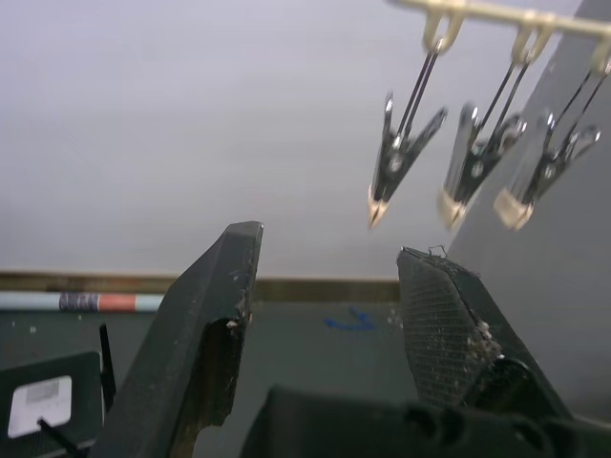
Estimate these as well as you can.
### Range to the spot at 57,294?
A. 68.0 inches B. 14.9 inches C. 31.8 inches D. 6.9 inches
C

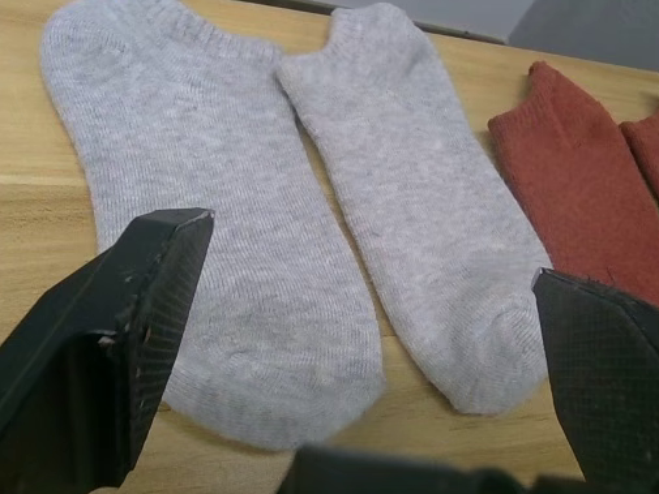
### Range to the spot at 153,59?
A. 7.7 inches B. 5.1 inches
A

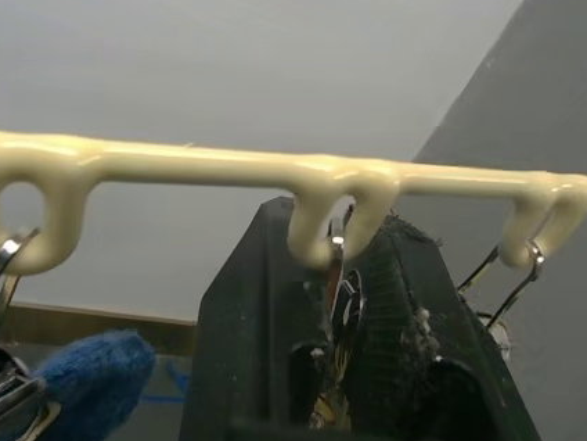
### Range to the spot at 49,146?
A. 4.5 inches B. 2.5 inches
B

